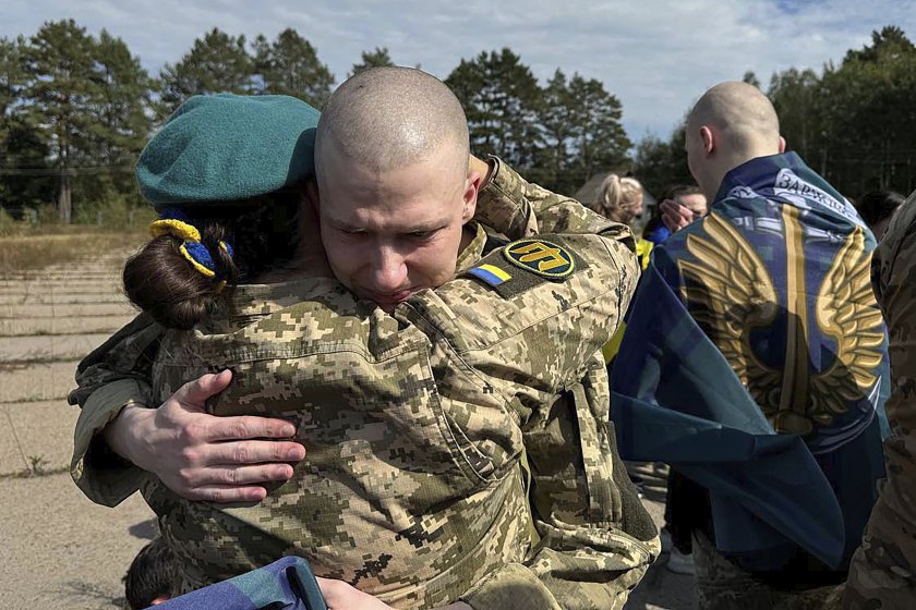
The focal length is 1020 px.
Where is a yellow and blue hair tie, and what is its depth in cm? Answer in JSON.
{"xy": [190, 243], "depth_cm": 107.4}
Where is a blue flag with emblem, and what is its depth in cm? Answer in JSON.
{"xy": [762, 365], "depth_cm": 178.9}
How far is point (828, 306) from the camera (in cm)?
178.6
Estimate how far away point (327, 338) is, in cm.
103.5
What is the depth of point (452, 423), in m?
1.035
